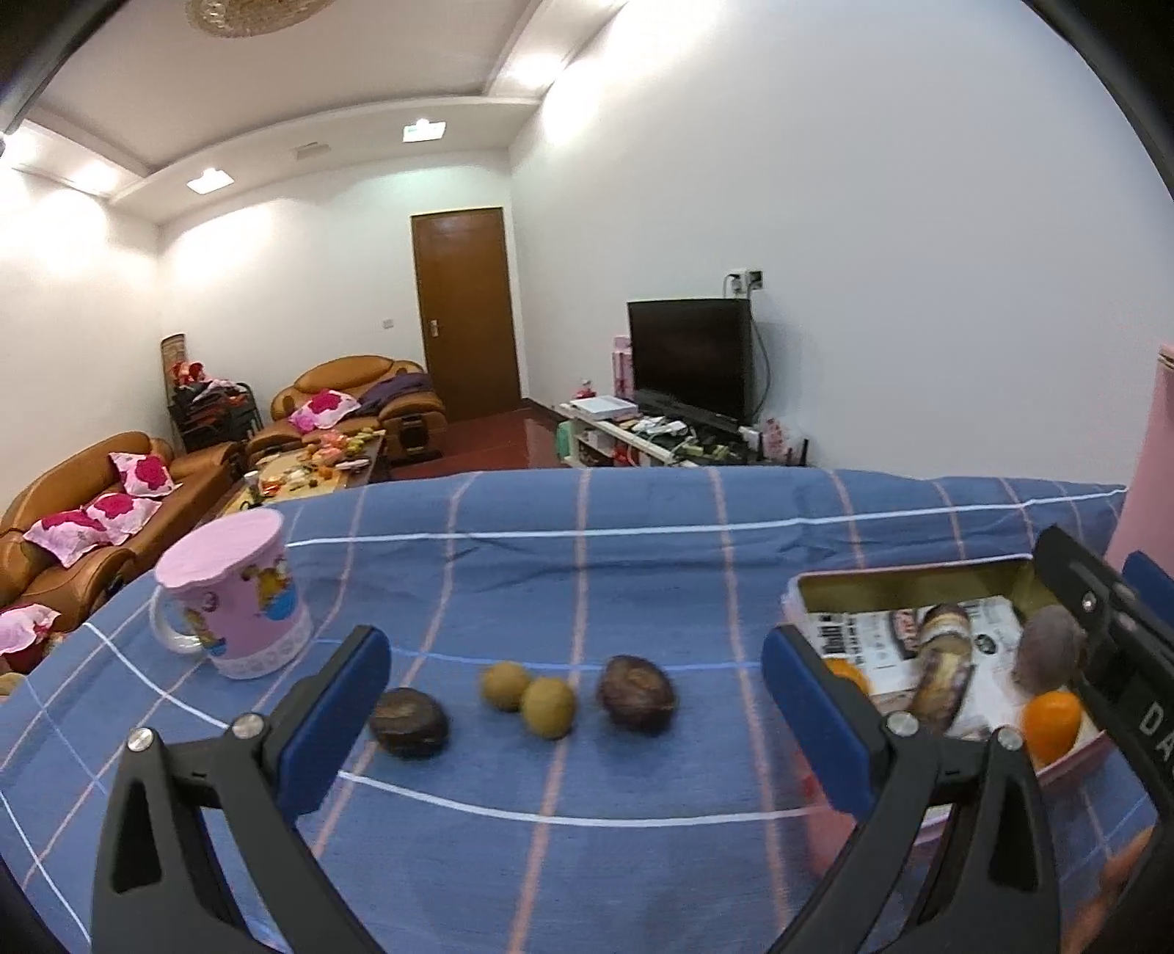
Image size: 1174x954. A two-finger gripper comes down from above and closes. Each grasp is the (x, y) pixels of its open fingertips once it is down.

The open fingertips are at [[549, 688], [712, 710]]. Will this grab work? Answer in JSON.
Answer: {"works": false, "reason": "blocked"}

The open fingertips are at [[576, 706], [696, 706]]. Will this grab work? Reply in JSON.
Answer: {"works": false, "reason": "blocked"}

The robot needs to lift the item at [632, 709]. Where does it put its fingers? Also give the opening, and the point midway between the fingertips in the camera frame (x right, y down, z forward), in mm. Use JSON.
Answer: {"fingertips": [[579, 679], [699, 737]], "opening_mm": 69, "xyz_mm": [30, 97, 196]}

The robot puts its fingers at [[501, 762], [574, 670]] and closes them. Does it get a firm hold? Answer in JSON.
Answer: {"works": true}

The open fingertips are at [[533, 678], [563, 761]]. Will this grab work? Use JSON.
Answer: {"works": false, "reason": "blocked"}

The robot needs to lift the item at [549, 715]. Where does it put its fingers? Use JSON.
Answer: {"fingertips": [[511, 755], [580, 681]]}

